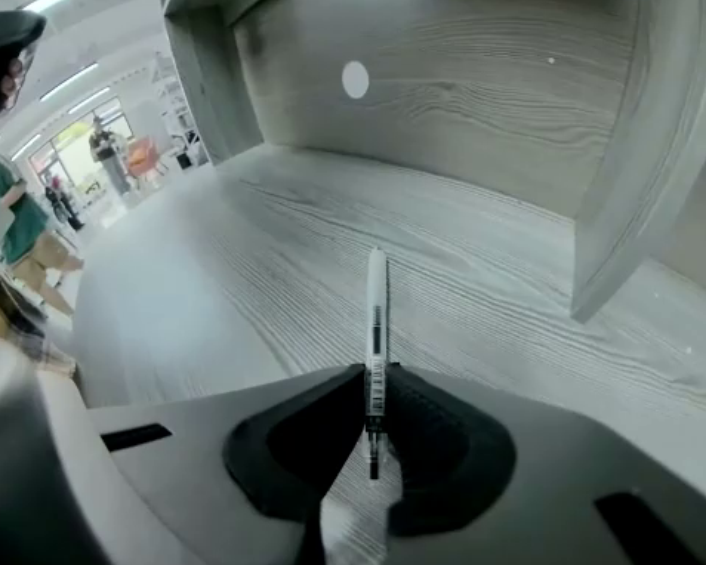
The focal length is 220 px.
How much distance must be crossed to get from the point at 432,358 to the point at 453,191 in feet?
0.602

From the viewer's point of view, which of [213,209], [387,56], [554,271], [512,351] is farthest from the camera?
[213,209]

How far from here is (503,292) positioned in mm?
134

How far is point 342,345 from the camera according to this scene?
136 mm

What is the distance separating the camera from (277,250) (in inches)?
7.94

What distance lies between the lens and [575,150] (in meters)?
0.119

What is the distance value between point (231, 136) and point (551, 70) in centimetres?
55.3

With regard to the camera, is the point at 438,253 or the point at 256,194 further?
the point at 256,194

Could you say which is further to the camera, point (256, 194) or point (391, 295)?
point (256, 194)

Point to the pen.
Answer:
(378, 299)

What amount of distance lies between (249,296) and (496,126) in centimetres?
27.4

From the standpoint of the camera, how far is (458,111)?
0.569 ft

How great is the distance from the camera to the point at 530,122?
133 mm

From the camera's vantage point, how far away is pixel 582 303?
3.95 inches

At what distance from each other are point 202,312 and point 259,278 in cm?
5.6

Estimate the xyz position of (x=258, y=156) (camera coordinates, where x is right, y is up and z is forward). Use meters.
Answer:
(-0.200, 0.252, 0.400)

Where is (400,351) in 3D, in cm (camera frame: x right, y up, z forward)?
(2.7, -4.1, 12.7)

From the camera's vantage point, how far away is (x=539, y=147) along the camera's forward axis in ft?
0.465
